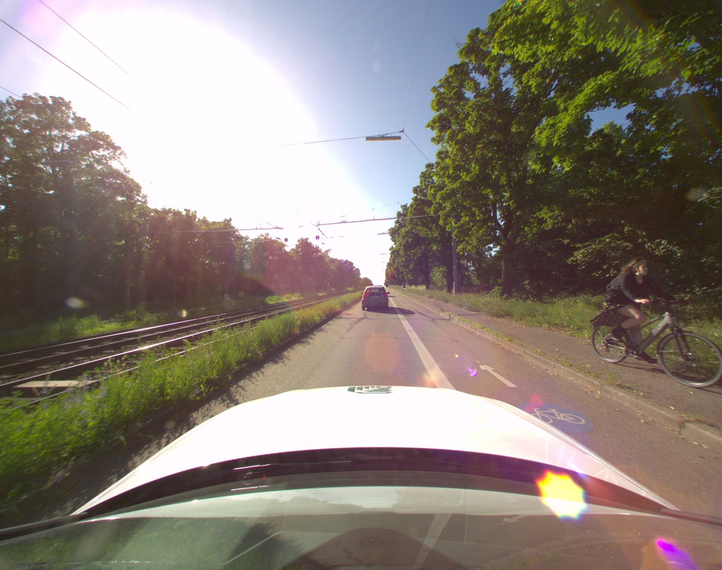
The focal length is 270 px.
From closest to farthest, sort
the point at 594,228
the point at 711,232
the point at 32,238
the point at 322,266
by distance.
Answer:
the point at 711,232 → the point at 594,228 → the point at 32,238 → the point at 322,266

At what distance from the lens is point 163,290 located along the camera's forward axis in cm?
3157

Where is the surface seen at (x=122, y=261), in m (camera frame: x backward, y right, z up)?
(-28.90, -26.02, 2.32)

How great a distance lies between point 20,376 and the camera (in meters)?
5.45

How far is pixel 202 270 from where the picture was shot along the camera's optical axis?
37.6 metres

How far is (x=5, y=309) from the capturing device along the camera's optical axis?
18.2 metres

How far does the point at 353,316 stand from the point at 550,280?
44.4ft

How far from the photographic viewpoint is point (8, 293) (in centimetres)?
2000

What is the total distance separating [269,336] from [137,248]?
40.2 m

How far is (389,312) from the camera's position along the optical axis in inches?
614

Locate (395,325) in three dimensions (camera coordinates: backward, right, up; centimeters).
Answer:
(-1045, 113, -160)

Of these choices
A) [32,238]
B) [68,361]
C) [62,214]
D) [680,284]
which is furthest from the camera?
[62,214]

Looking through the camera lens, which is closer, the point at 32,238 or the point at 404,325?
the point at 404,325

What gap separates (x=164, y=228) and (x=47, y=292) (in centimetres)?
1006

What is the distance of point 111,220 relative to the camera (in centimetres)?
1956

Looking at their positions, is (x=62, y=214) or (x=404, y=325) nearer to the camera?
(x=404, y=325)

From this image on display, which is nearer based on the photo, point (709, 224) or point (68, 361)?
point (68, 361)

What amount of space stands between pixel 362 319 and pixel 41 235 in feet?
80.8

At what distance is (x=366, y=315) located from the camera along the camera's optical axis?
558 inches

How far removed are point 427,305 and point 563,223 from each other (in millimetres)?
9682

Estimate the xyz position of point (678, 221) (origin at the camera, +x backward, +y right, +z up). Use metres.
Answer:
(-9.29, 10.73, 2.10)

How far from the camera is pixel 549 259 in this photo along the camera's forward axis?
16354 millimetres

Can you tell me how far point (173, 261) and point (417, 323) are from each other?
32107mm
